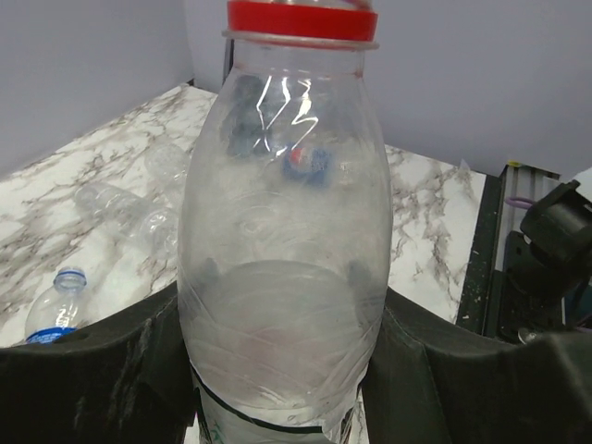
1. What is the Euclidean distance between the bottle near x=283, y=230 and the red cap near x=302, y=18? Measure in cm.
It comes to 3.9 centimetres.
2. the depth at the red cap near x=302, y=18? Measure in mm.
65 millimetres.
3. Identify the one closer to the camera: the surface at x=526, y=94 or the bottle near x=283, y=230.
The bottle near x=283, y=230 is closest.
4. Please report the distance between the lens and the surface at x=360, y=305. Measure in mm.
Maybe 84 millimetres.
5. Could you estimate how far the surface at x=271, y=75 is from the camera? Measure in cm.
7.1 centimetres from the camera.
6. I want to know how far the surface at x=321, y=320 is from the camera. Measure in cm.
The surface at x=321, y=320 sits about 7.8 centimetres away.
